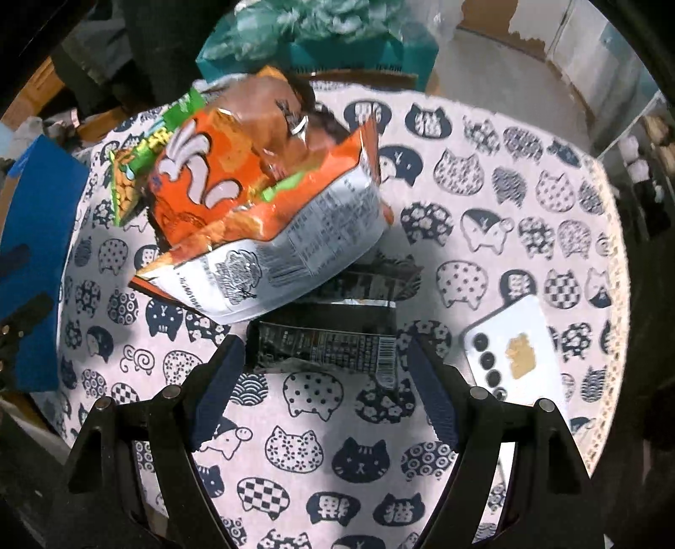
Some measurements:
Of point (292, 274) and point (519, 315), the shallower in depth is point (292, 274).
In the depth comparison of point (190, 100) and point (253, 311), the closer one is point (253, 311).
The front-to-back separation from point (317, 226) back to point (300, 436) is 0.03 m.
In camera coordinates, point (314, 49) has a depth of 0.24 m.
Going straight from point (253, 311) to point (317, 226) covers 0.06 m.
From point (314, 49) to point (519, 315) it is 0.36 m.
